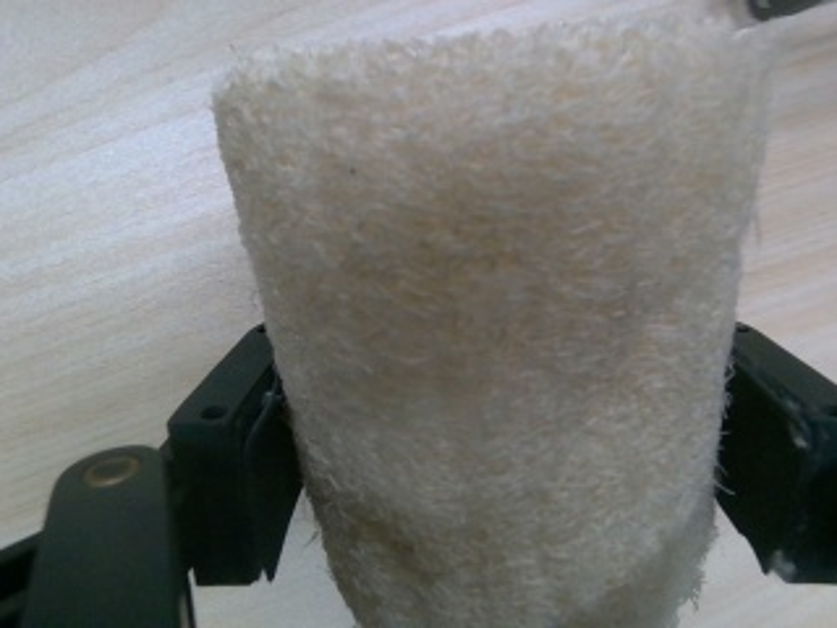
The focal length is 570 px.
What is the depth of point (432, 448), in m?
0.061
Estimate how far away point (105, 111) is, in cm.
11.4
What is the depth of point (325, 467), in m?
0.070
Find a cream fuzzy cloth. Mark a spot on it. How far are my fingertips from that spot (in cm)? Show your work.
Where the fingertips would meet: pixel (490, 352), depth ≈ 11.4 cm
Cream fuzzy cloth: pixel (493, 181), depth ≈ 5.0 cm
Ahead = object depth − fingertip depth = 5.0 − 11.4 = -6.4 cm
Right of the fingertips ≈ -0.5 cm
Down from the fingertips ≈ -1.9 cm
Distance = √(ahead² + right² + down²) = √((-6.4)² + (-0.5)² + (-1.9)²) = 6.7 cm
